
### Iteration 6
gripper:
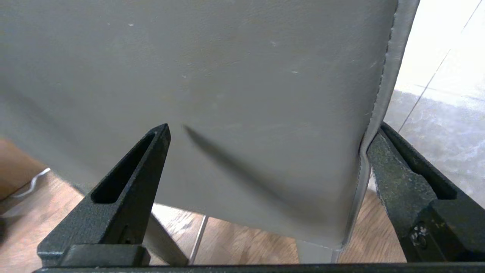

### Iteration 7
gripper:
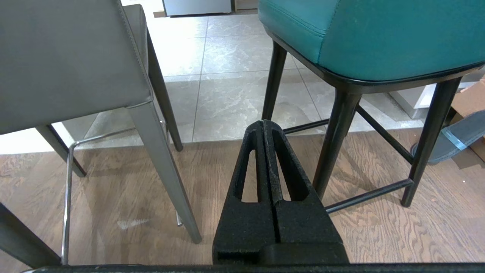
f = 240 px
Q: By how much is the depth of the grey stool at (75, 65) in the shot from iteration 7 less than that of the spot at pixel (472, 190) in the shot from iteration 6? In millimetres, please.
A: 369
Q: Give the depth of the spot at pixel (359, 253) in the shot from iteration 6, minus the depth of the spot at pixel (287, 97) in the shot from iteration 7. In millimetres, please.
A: -626
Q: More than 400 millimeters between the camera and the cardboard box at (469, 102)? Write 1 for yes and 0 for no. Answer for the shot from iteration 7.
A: 1
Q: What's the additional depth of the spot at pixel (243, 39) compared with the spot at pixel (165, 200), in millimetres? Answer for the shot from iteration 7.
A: 964
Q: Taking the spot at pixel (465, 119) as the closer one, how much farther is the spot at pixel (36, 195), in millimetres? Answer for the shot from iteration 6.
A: 444
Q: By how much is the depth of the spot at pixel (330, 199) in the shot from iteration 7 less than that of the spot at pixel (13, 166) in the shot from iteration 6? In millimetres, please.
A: 409
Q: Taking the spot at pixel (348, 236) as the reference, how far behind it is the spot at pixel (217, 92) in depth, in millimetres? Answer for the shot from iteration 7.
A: 579
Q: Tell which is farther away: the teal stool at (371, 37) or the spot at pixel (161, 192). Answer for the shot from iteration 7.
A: spot at pixel (161, 192)
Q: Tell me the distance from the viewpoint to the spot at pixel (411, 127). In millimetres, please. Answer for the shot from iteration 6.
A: 863
